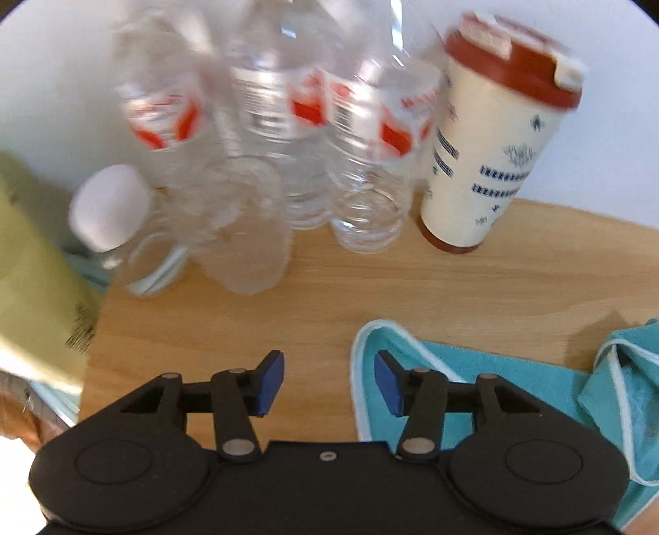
| nearer of the red lid located at (508, 63) and the round light wooden table located at (412, 296) | The red lid. |
| d(the red lid located at (508, 63), point (349, 231)) | 0.176 m. |
| nearest pick (point (356, 381), point (461, 31)) | Point (461, 31). |
| point (291, 310)/point (391, 427) farther from lens | Point (291, 310). |
| lens-to-point (295, 155) distance | 0.221 m. |
